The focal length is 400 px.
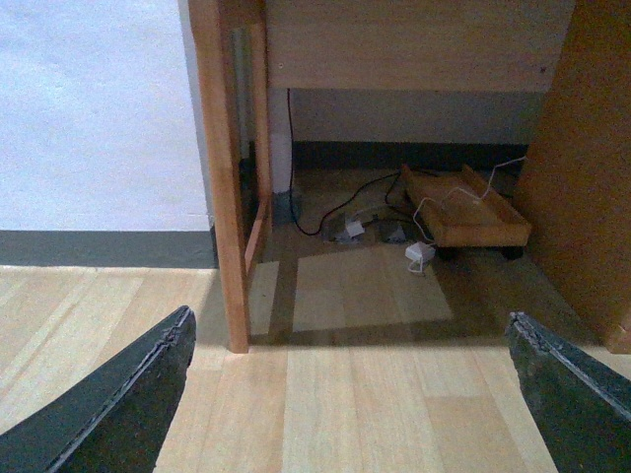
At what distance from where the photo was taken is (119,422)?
0.227 feet

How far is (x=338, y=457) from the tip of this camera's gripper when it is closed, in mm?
574

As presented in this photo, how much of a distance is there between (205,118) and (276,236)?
24.47 inches

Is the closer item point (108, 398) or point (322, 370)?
point (108, 398)

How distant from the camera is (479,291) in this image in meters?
0.940

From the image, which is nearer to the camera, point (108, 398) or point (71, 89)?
point (108, 398)

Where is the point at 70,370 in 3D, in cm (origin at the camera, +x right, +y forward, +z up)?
(-45.6, 72.6, -23.8)

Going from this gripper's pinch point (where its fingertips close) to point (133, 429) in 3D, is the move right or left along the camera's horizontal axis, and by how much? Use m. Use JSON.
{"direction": "left", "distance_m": 0.043}

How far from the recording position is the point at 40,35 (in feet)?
2.507

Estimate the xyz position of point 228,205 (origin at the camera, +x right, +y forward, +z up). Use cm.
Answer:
(-13.2, 60.0, 5.6)

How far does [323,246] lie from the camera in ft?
3.589

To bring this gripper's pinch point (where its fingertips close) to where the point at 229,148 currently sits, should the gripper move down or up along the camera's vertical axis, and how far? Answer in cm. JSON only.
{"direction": "up", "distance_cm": 15.5}

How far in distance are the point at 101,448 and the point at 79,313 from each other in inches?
37.20

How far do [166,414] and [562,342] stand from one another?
89mm

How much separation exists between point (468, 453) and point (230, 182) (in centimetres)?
54.4

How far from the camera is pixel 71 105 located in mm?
846

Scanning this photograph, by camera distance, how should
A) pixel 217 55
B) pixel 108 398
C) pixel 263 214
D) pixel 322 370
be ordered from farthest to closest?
pixel 263 214
pixel 322 370
pixel 217 55
pixel 108 398

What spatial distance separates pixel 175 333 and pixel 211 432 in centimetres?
61.7

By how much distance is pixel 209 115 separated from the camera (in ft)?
1.741

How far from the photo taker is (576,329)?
0.836m

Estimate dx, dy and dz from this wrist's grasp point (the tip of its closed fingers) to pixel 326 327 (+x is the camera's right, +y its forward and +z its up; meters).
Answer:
(0.016, 0.726, -0.158)

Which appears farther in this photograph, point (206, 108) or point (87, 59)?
point (87, 59)

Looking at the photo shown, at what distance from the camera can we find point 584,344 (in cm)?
79.8

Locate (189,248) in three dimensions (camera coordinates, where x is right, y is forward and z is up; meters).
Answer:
(-0.337, 1.058, -0.018)

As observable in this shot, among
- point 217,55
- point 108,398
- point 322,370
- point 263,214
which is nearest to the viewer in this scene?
point 108,398

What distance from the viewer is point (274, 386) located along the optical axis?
2.293 ft

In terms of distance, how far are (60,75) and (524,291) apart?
114.0 centimetres
